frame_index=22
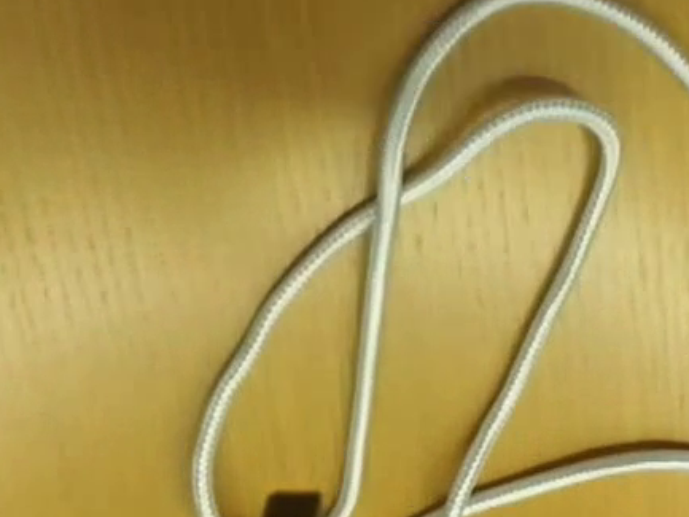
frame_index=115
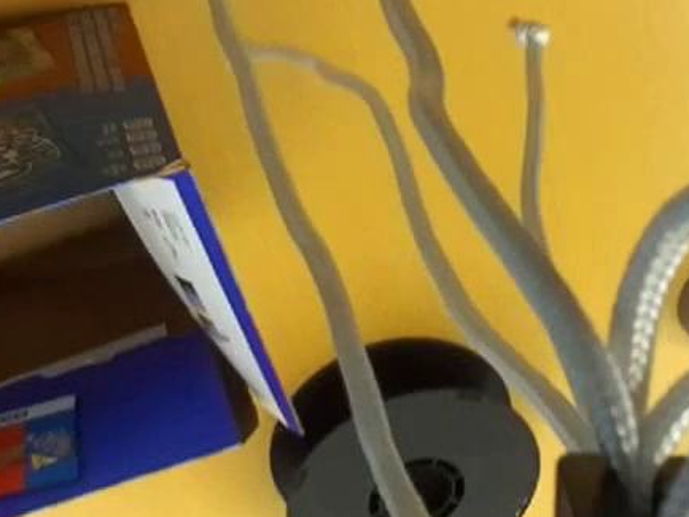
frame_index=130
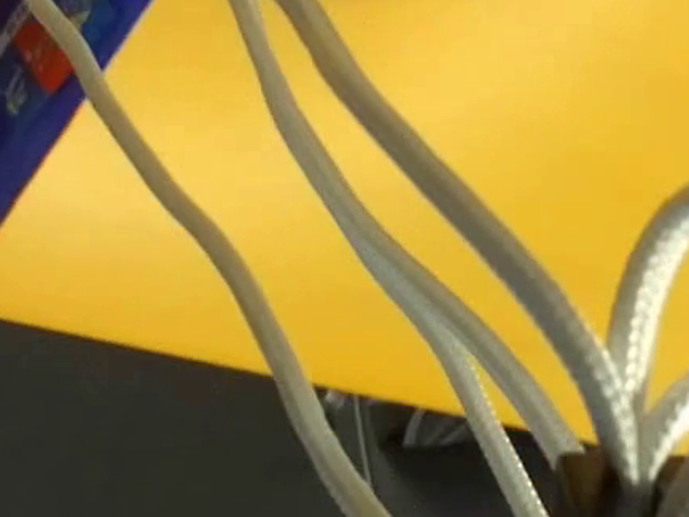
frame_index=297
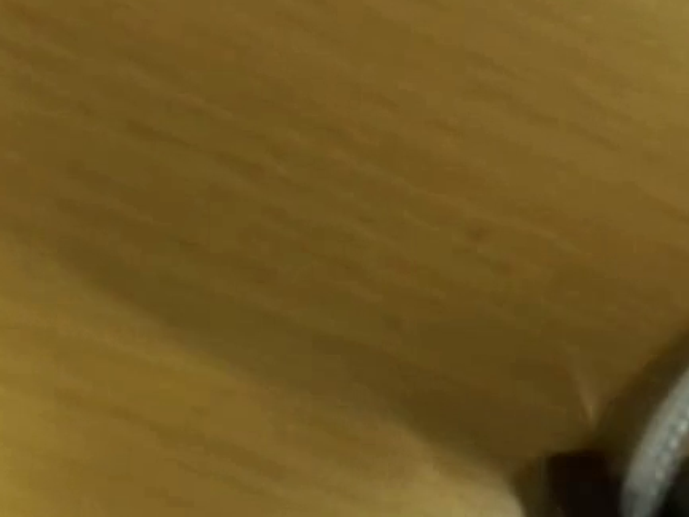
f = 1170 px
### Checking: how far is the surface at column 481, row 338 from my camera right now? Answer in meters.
0.165 m

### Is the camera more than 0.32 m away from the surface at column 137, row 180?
nope

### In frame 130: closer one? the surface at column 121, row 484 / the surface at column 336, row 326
the surface at column 336, row 326

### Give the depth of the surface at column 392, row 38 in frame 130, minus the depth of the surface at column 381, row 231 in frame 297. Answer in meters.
0.768 m

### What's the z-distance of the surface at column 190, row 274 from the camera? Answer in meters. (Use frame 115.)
0.567 m

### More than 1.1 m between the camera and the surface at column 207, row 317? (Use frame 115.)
nope

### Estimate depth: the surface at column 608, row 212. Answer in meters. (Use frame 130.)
1.206 m

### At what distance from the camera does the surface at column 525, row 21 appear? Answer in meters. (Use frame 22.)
0.321 m

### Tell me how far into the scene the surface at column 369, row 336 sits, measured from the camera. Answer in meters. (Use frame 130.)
1.116 m

